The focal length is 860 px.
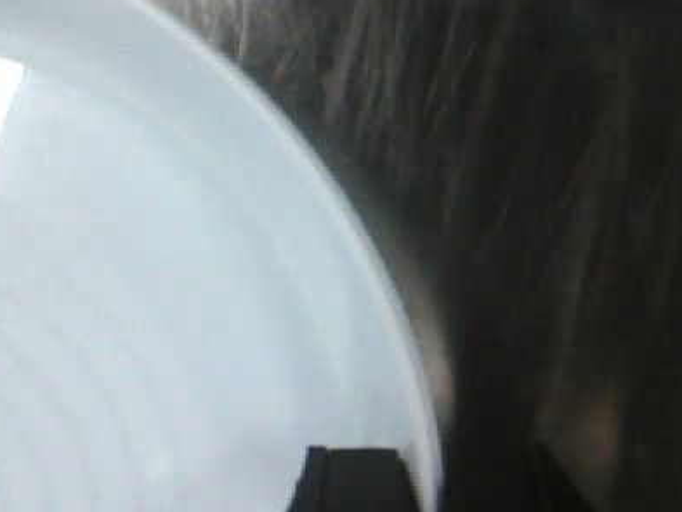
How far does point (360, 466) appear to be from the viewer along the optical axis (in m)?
0.108

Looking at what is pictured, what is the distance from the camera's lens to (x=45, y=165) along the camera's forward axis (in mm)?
141

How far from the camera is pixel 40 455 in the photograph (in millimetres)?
142

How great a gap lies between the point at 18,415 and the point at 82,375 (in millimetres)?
12

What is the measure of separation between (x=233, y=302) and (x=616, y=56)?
72mm

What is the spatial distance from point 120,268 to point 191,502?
0.039 metres

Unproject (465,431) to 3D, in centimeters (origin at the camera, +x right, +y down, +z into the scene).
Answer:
(2.0, 2.8, 13.5)

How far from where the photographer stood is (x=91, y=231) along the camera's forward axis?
14.0 centimetres

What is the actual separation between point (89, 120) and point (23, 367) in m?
0.040

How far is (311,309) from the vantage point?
0.136 m

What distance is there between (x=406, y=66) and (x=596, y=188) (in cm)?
3.6

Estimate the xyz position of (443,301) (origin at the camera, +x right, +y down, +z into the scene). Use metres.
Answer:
(0.016, 0.007, 0.136)

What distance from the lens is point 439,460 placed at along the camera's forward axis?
0.136 meters

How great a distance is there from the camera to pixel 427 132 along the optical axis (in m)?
0.138

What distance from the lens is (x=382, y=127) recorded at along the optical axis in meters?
0.139

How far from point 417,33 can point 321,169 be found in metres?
0.027

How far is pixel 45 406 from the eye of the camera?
0.142 meters

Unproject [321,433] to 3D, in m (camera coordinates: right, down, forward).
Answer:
(-0.003, 0.028, 0.135)
